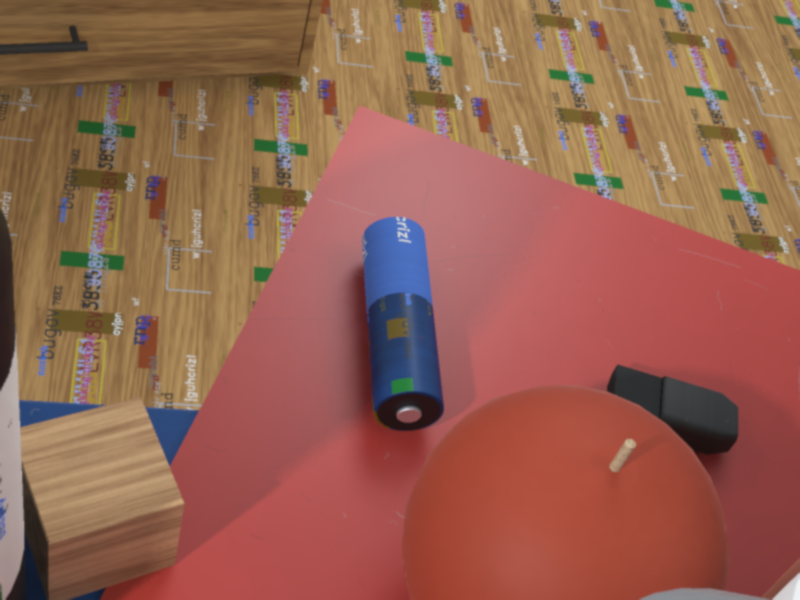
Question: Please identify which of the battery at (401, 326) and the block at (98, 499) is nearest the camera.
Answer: The block.

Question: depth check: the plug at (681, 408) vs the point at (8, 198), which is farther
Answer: The point at (8, 198).

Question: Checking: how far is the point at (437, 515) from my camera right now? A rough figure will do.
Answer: 11 in.

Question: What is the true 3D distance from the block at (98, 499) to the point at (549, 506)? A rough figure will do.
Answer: 4 in.

